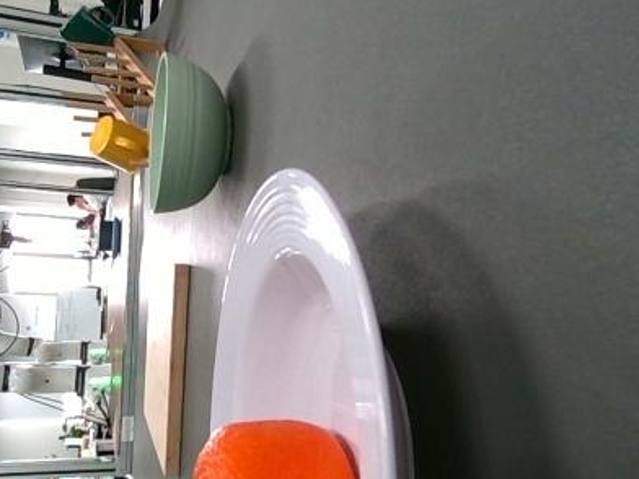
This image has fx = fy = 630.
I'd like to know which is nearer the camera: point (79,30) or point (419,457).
Point (419,457)
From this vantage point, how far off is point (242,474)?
8.1 inches
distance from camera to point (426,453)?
7.6 inches
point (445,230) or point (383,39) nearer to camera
Point (445,230)
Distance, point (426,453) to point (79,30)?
42.7 inches
